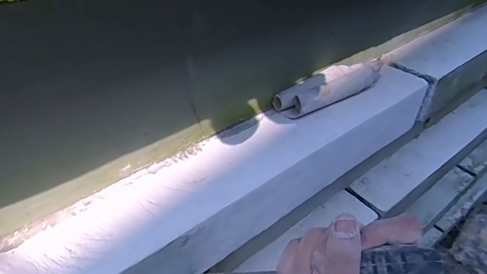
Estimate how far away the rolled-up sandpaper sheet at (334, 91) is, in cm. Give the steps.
Opposite edges: (274, 109), (384, 62)
Physical size: about 14.7 cm
Apparent size = sqrt((384 - 274)^2 + (109 - 62)^2) = 120 px
Focal length: about 370 px
Depth = focal length * physical size / apparent size = 370 * 14.7 / 120 = 45.3 cm
